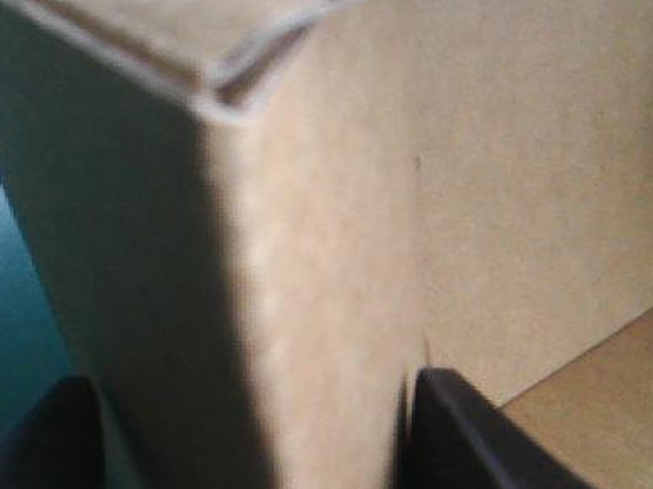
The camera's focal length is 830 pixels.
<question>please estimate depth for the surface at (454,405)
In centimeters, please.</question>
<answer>Roughly 10.5 cm from the viewpoint.</answer>
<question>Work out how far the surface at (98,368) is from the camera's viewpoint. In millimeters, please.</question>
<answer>It's roughly 127 mm from the lens.</answer>
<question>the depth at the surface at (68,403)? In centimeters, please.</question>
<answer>The depth is 10.3 cm.</answer>
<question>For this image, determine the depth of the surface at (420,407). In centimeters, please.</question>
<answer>Estimated at 11.3 cm.</answer>
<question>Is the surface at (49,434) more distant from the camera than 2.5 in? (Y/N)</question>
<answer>Y</answer>
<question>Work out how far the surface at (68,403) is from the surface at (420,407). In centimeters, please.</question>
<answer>Approximately 4.6 cm.</answer>
